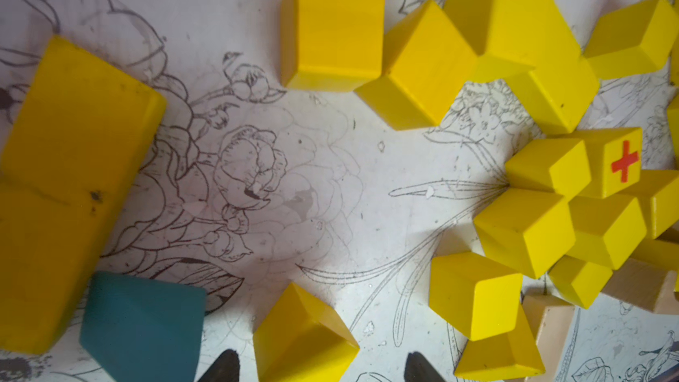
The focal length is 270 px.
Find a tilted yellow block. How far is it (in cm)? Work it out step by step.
Location: (306, 348)
Endpoints: (262, 322), (341, 377)
Size in pixels = √((341 - 262)² + (377 - 322)²) = 96 px
Real size ≈ 4.0 cm
Distance from the camera = focal length · real size / size in pixels = 270 · 4.0 / 96 = 11.2 cm
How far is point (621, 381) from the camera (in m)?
0.244
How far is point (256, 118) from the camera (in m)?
0.111
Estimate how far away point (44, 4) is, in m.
0.086
